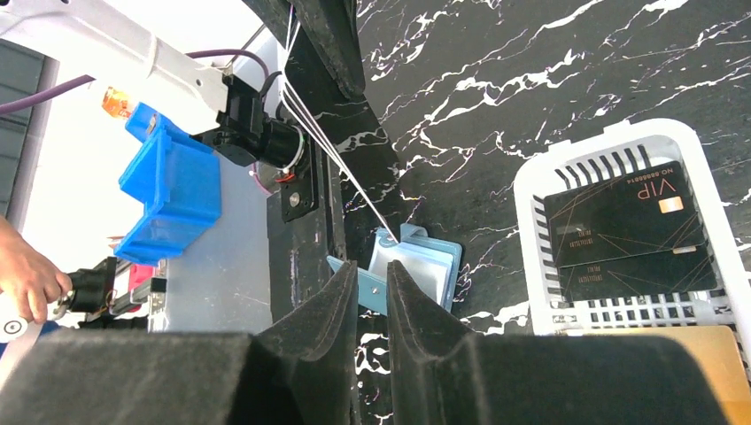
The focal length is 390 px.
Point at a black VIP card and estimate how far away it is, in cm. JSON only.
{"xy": [627, 216], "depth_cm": 25.1}
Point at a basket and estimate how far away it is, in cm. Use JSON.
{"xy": [653, 142], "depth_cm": 23.6}
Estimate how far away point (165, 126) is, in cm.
65.5
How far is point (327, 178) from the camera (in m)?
0.499
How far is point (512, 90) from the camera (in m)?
0.341
